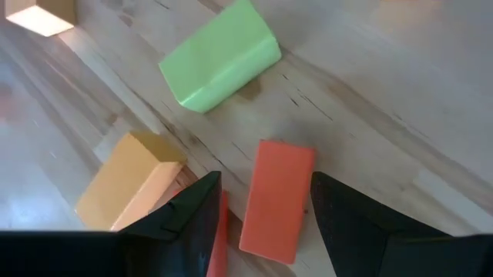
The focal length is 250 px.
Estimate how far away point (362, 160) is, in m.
0.131
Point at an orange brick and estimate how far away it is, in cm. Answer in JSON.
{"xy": [131, 181], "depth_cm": 13.9}
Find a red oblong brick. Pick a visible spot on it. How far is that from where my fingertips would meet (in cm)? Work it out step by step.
Where the fingertips would meet: pixel (271, 184), depth: about 11.0 cm
Red oblong brick: pixel (278, 196), depth: about 12.5 cm
Forward = object depth - fingertip depth = 12.5 - 11.0 = 1.5 cm
Right of the fingertips: about 0.5 cm
Down from the fingertips: about 0.9 cm
Distance = sqrt(forward^2 + right^2 + down^2) = sqrt(1.5^2 + 0.5^2 + 0.9^2) = 1.8 cm
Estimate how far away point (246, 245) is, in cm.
12.7
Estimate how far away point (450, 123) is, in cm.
12.1
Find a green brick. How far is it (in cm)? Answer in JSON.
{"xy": [220, 58], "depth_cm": 12.6}
